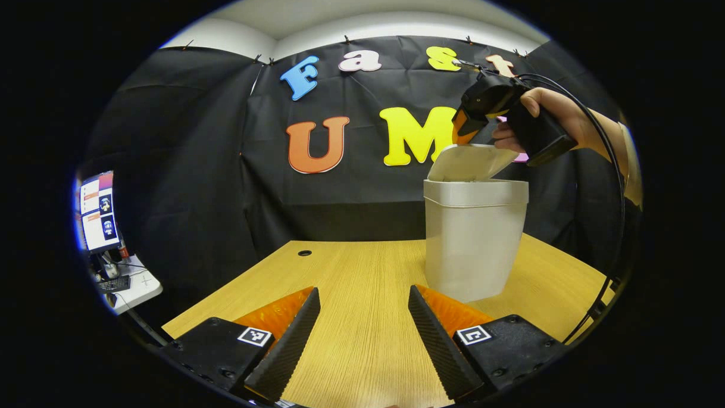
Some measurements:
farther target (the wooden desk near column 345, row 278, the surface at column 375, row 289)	The wooden desk near column 345, row 278
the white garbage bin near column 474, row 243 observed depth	28 centimetres
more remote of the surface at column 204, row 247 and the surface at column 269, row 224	The surface at column 269, row 224
